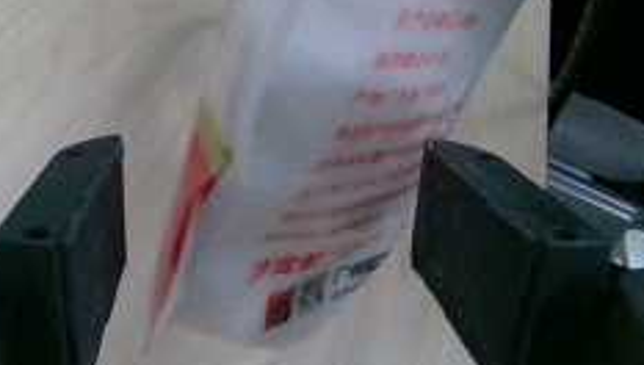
* **the spot at (382,333) depth value:** 25.0 centimetres
* **the bag seen at (338,131) depth value:** 10.9 centimetres
* **the spot at (1,67) depth value:** 27.0 centimetres
* **the spot at (559,266) depth value:** 8.1 centimetres
* **the spot at (504,145) depth value:** 35.8 centimetres
* **the spot at (37,95) depth value:** 26.6 centimetres
